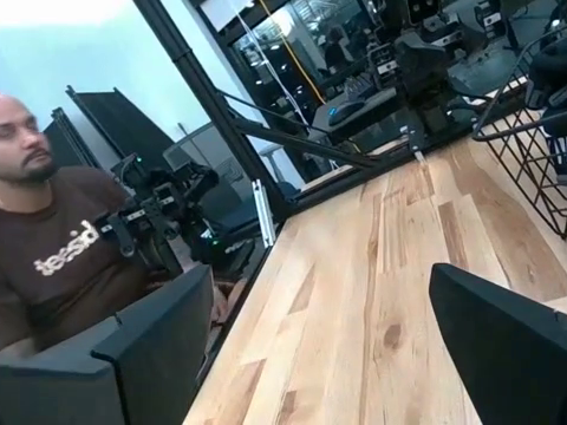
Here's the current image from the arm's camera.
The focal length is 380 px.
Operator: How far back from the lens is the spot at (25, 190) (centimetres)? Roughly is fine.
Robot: 76 cm
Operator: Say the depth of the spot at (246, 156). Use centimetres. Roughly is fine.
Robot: 78 cm
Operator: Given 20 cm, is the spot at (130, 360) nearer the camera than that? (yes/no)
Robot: Yes
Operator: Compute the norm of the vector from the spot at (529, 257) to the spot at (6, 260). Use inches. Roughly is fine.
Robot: 34 in
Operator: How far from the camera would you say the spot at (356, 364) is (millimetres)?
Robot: 343 mm
